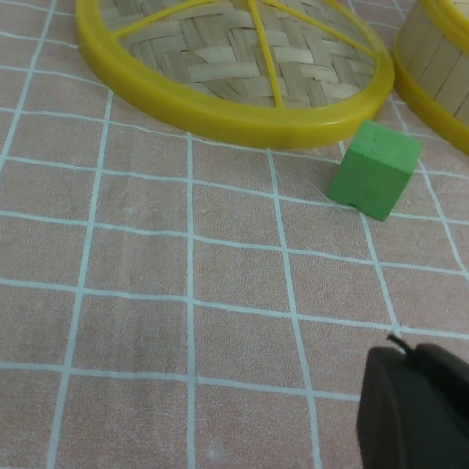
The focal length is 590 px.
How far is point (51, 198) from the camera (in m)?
0.28
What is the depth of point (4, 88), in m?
0.34
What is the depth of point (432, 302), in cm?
28.6
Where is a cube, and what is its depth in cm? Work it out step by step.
Pixel: (374, 171)
Endpoints: (356, 208), (395, 131)
Apparent size = √((395 − 356)² + (208 − 131)²) = 86 px
True size ≈ 4.6 cm
Depth = focal length × true size ÷ apparent size = 590 × 4.6 ÷ 86 = 31.6 cm
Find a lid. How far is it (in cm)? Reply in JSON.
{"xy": [237, 111], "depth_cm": 34.0}
